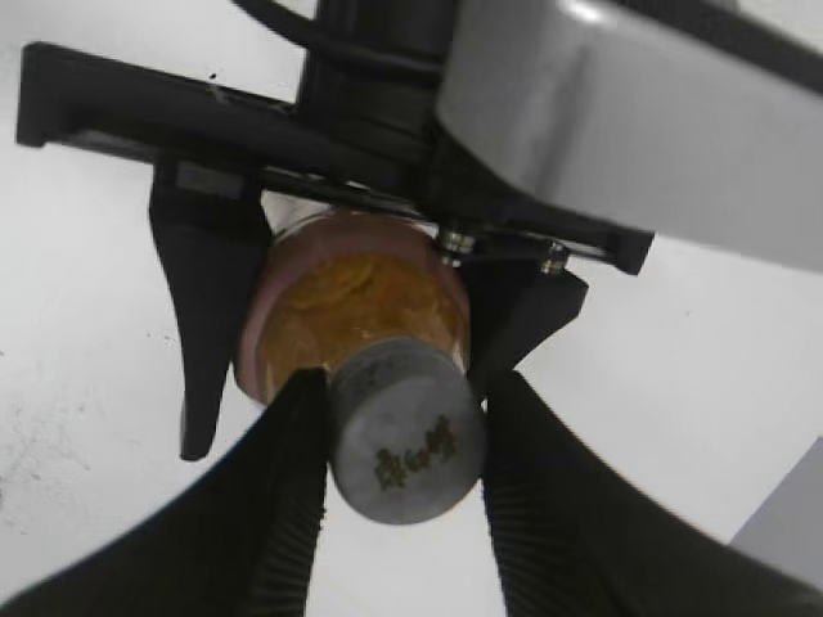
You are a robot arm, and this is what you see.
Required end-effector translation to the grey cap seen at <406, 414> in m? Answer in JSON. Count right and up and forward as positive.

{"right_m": -0.001, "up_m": 0.012, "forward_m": -0.016}

